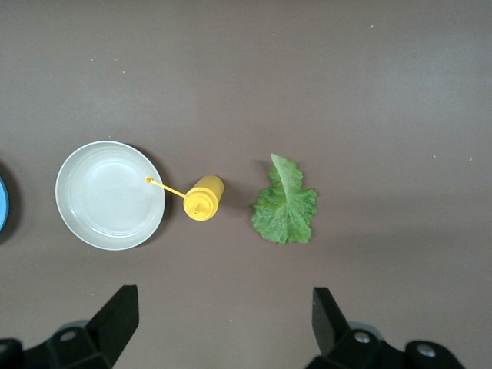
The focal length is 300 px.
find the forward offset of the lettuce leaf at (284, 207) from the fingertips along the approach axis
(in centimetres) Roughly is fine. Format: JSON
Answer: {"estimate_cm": 36}
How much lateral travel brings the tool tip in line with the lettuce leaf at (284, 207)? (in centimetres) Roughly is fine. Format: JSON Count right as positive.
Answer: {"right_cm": 8}
